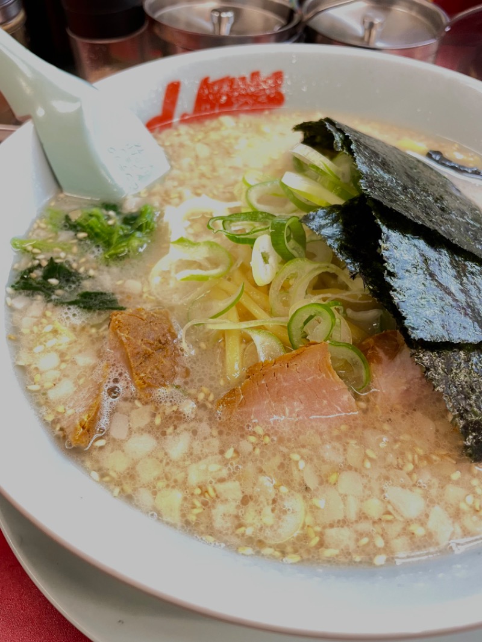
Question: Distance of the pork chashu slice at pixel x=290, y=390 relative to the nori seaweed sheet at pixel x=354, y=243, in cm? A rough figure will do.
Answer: 6 cm

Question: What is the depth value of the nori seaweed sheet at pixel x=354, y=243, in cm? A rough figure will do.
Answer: 25 cm

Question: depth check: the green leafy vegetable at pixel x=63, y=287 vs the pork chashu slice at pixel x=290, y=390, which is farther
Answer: the green leafy vegetable

